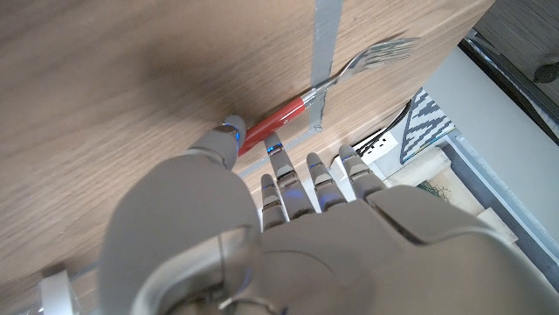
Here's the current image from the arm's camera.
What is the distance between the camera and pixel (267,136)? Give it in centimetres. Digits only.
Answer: 15.9
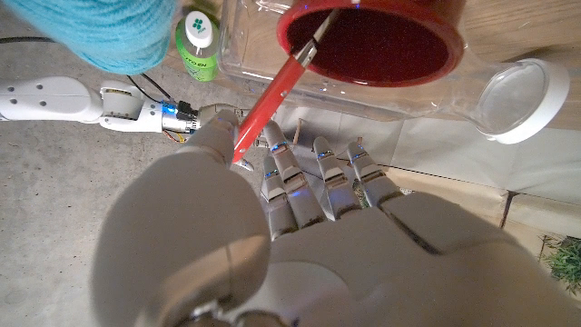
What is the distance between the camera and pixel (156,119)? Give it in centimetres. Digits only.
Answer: 40.2
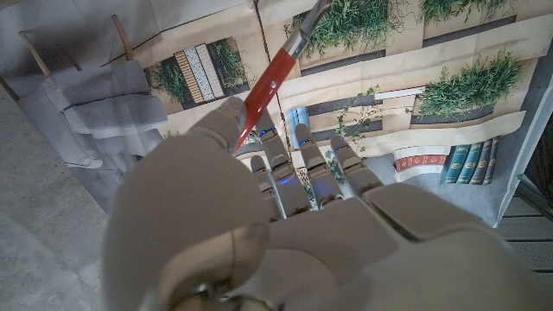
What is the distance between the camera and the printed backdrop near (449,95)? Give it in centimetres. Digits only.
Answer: 48.3
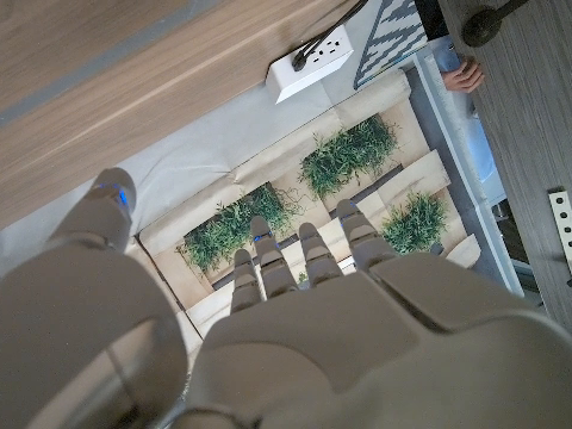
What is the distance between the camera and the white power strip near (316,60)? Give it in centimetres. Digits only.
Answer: 45.1
